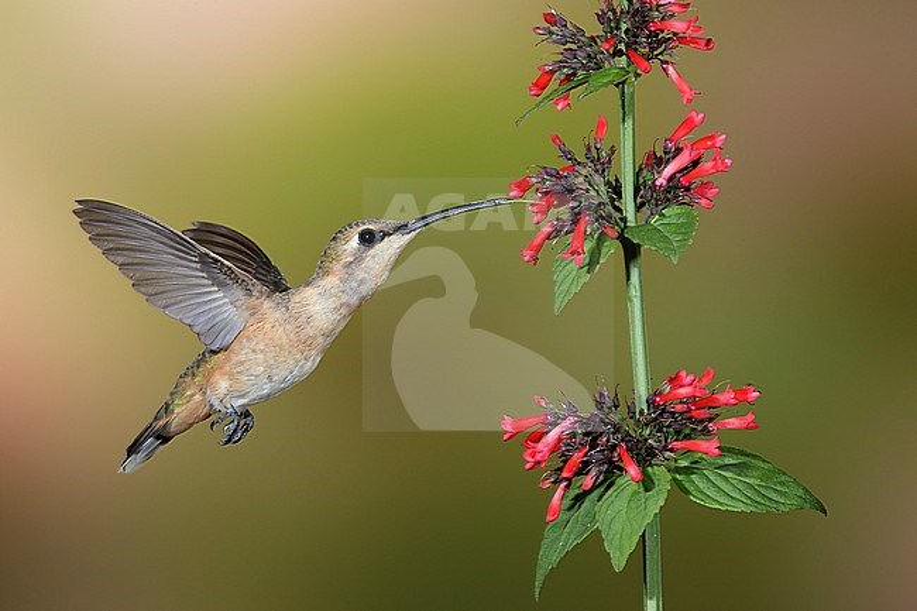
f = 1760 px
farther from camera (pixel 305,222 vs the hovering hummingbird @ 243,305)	pixel 305,222
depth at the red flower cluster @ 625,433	11.9 inches
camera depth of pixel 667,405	12.0 inches
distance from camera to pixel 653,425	12.0 inches
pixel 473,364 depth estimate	18.1 inches
